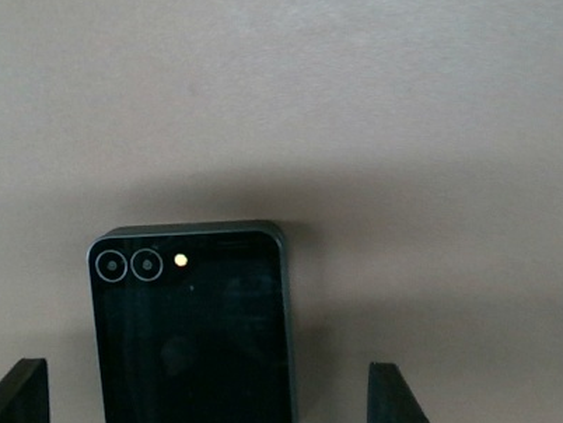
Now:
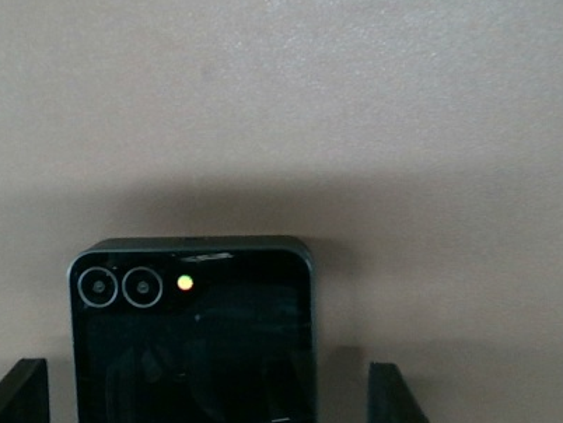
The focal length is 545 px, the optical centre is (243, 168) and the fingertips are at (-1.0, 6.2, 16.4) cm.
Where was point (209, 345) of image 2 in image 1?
[201, 310]
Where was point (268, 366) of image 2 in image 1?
[249, 325]
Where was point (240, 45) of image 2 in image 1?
[218, 66]
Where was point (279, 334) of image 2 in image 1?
[256, 298]
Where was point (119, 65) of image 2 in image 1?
[121, 85]
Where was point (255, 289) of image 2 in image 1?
[237, 263]
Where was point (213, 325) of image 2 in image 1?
[204, 293]
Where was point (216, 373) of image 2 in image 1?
[207, 332]
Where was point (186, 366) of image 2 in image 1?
[184, 327]
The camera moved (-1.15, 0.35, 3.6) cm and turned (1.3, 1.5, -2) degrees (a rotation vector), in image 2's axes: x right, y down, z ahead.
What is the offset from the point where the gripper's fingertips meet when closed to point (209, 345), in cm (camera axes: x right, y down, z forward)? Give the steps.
In image 1: (201, 310)
Lens distortion: small
With the camera's turn undone = (201, 310) rotated by (-1.3, -1.5, 2) degrees = (181, 322)
Shift in x = 181 - 209 = -28 px
Pixels from centre = 181 - 243 = -62 px
Depth = (focal length * move right - pixels from centre * move ahead) / shift = (545 * (-1.15) - (-62) * 3.6) / (-28) = (-626.75 - (-223.2)) / (-28) = -403.55 / (-28) = 14.4 cm
Right of the camera = (x - centre x) * depth / focal length = (209 - 243) * 14.4 / 545 = -0.9 cm
Down from the camera = (y - centre y) * depth / focal length = (345 - 168) * 14.4 / 545 = 4.7 cm
Offset = (right, down, depth) - fingertips = (-0.9, 4.7, 14.4) - (-1.0, 6.2, 16.4) = (0.1, -1.5, -2.0) cm
Between the fingers? maybe
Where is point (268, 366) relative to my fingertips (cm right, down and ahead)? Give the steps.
In image 1: (249, 325)
Lens distortion: small
With the camera's turn undone = (249, 325) rotated by (-1.3, -1.5, 2) degrees = (229, 338)
Shift in x = 229 - 268 = -39 px
Pixels from centre = 229 - 243 = -14 px
Depth = (focal length * move right - pixels from centre * move ahead) / shift = (545 * (-1.15) - (-14) * 3.6) / (-39) = (-626.75 - (-50.4)) / (-39) = -576.35 / (-39) = 14.8 cm
Right of the camera = (x - centre x) * depth / focal length = (268 - 243) * 14.8 / 545 = 0.7 cm
Down from the camera = (y - centre y) * depth / focal length = (366 - 168) * 14.8 / 545 = 5.4 cm
Offset = (right, down, depth) - fingertips = (0.7, 5.4, 14.8) - (-1.0, 6.2, 16.4) = (1.7, -0.8, -1.6) cm
Between the fingers? yes
